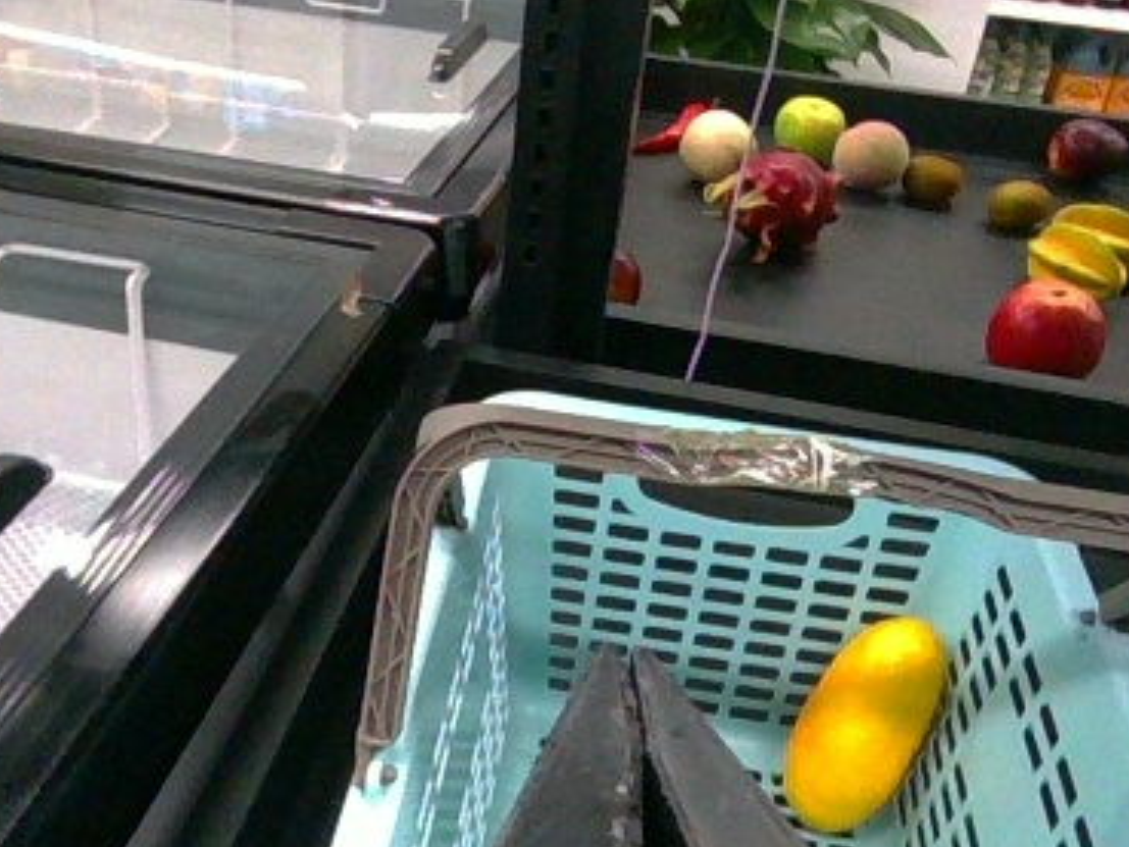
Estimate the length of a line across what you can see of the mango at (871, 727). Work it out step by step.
True size ≈ 5.8 cm
Edges: (812, 694), (916, 752)
Apparent size = √((916 - 812)² + (752 - 694)²) = 119 px
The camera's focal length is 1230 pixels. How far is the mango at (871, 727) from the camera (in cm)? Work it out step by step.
Distance = focal length × true size / apparent size = 1230 × 5.8 / 119 = 59.9 cm
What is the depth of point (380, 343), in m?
0.784
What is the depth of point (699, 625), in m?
0.669
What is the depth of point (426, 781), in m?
0.460
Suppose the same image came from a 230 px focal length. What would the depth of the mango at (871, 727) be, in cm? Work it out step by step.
Distance = focal length × true size / apparent size = 230 × 5.8 / 119 = 11.2 cm
